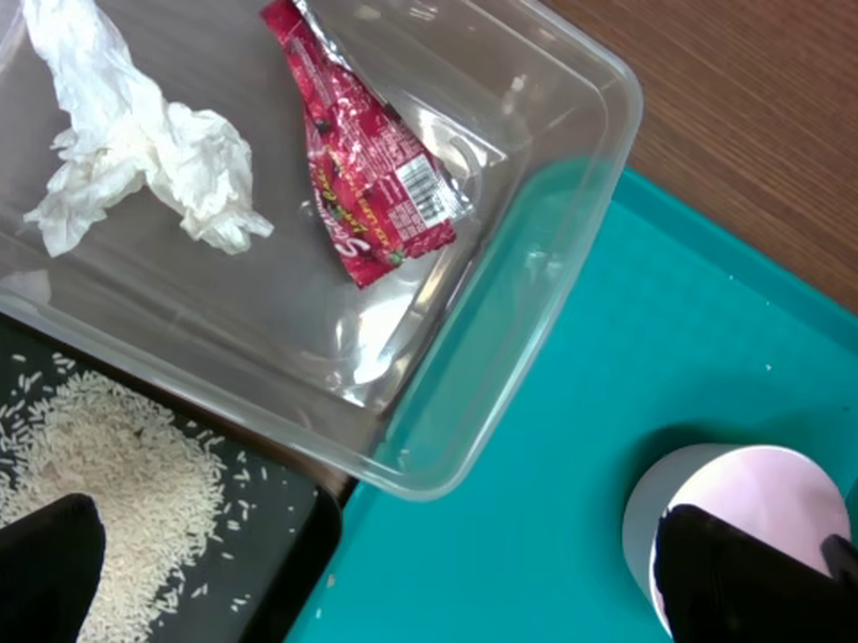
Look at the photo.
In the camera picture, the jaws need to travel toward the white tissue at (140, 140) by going up.
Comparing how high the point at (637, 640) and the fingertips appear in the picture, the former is lower.
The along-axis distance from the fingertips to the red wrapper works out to 21.1cm.
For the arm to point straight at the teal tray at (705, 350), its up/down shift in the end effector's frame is 9.6cm down.
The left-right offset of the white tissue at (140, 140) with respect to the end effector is 10.1cm left.
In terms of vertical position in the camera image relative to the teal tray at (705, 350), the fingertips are further down.
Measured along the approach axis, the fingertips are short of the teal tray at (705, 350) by 23.6cm.
